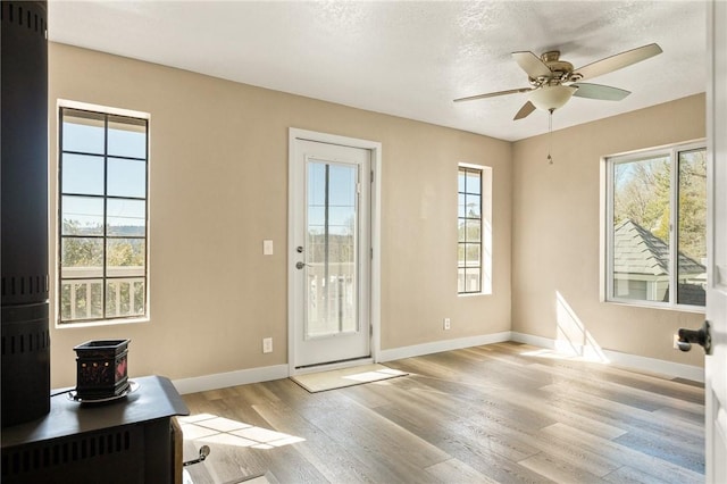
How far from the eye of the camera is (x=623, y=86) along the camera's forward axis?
364 cm

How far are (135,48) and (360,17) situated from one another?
1651mm

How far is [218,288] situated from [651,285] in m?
4.15

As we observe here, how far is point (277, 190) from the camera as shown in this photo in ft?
12.5

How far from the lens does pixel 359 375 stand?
396cm

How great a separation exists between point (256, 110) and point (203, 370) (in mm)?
2226

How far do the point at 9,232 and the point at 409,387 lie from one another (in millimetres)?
3067

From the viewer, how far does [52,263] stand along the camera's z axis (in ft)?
9.51

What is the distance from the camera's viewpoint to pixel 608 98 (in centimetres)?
301

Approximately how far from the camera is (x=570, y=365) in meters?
4.38

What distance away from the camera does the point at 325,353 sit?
13.7 ft

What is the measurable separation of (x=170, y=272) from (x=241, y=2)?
1.99 metres

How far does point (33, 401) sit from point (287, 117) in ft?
10.1

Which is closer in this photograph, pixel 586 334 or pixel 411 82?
pixel 411 82

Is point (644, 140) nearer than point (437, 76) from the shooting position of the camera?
No

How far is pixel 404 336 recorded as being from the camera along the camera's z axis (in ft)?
15.2

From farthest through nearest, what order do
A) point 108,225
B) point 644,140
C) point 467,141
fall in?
point 467,141
point 644,140
point 108,225

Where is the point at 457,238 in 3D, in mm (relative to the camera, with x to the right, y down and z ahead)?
(1115, -47, 5082)

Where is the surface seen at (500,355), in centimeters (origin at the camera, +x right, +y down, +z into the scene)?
(153, 127, 479)

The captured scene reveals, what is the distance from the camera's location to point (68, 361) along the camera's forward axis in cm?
294

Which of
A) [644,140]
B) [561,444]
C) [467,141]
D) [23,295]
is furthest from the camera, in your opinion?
[467,141]

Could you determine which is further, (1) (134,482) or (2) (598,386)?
(2) (598,386)

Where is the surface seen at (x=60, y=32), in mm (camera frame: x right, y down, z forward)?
(-1971, -1365, 2781)
